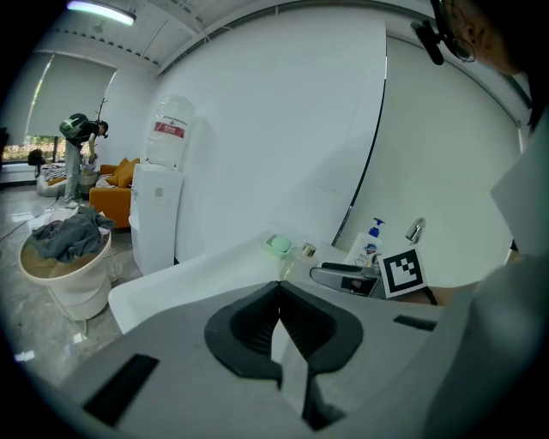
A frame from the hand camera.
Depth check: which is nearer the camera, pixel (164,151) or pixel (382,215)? Pixel (382,215) sits closer.
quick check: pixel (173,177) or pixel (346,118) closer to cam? Pixel (346,118) is closest.
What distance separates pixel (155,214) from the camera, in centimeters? Estimated at 69.3 cm.
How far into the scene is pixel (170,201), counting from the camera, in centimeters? 75.7 cm.
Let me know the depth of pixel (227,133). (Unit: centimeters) 63.2 cm, roughly.
